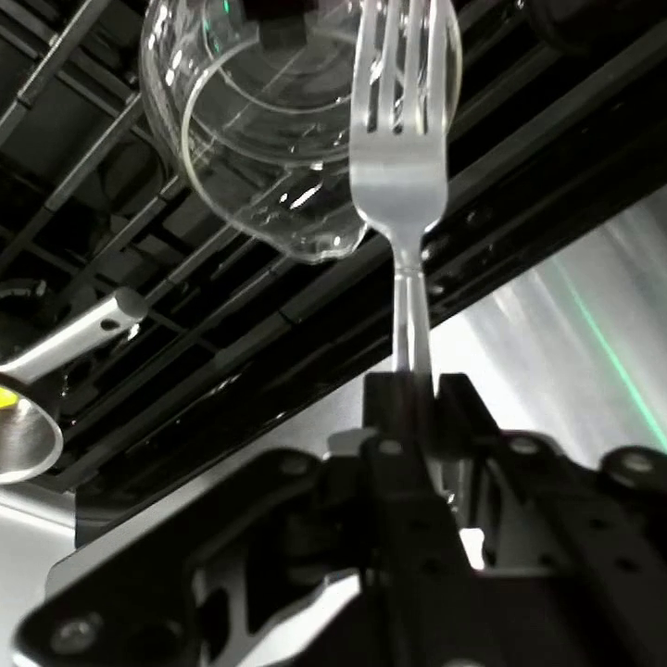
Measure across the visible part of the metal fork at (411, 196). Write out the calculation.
Physical size ≈ 2.6 cm
Opposite edges: (352, 196), (446, 197)
Size in the image = √((446 - 352)² + (197 - 196)²) = 94 px
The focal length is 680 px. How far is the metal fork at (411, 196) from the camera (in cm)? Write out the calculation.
Distance from the camera = focal length · physical size / size in the image = 680 · 2.6 / 94 = 18.8 cm
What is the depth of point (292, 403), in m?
0.62
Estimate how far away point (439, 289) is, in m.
0.58
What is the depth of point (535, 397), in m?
0.54
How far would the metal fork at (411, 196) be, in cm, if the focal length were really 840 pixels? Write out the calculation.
Distance from the camera = focal length · physical size / size in the image = 840 · 2.6 / 94 = 23.2 cm
